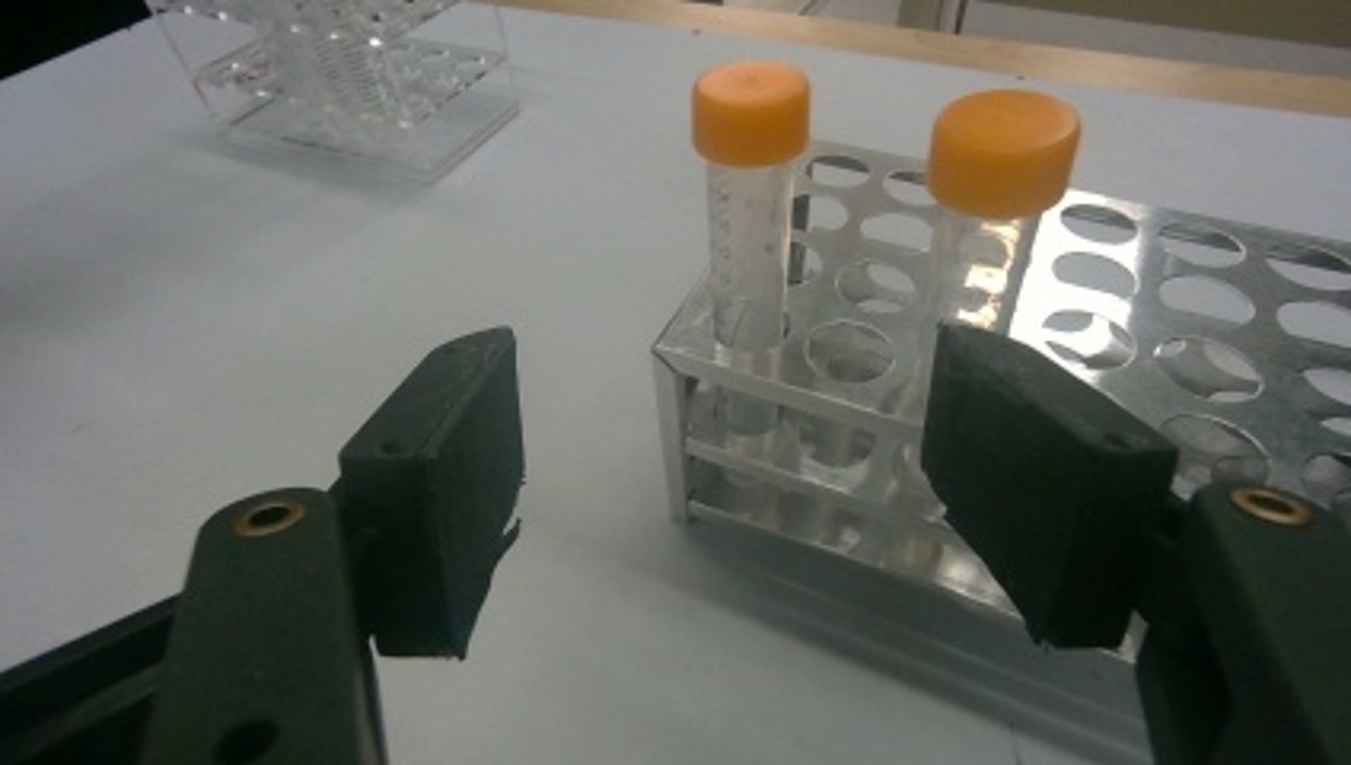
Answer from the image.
Operator: Tell me if the orange cap at (1005,132) is wider than 3.3 cm.
Robot: no
Operator: Which is closer: the perforated metal rack at (1183,307), the orange cap at (1005,132)?
Robot: orange cap
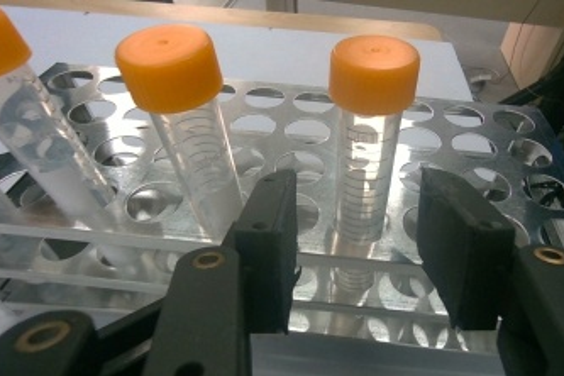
Operator: Which is closer: the perforated metal rack, the orange cap at (166,56)?
Robot: orange cap
